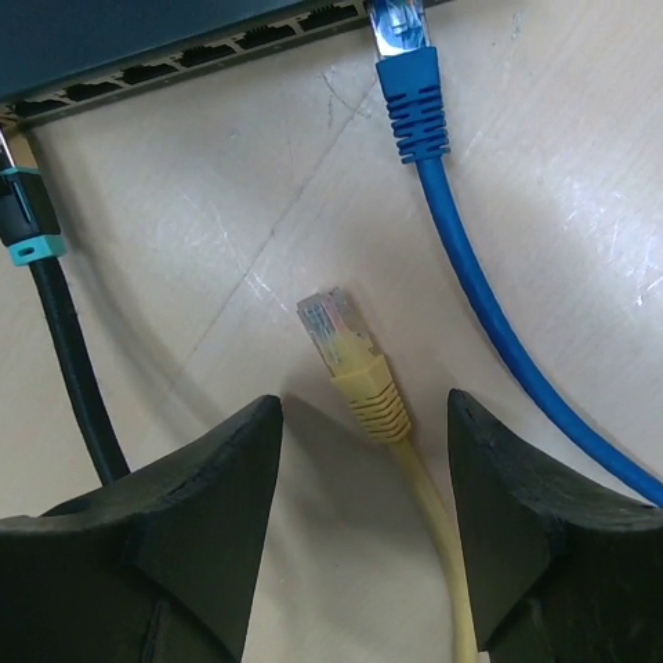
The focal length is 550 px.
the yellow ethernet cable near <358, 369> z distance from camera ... 14.1 cm.
